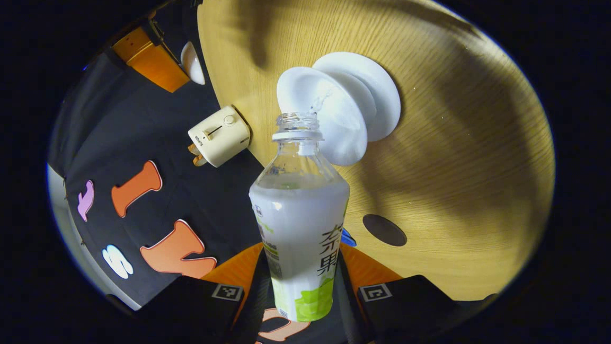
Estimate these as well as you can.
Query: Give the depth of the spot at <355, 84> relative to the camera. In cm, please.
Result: The camera is 9.6 cm from the spot at <355, 84>.
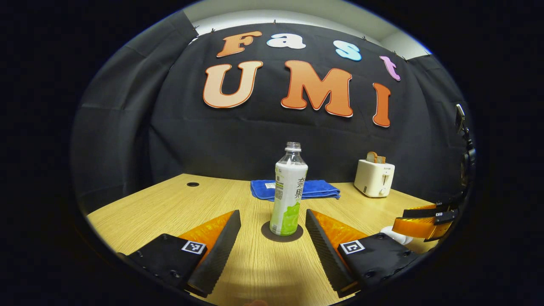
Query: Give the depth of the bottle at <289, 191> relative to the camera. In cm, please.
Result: The camera is 22.1 cm from the bottle at <289, 191>.
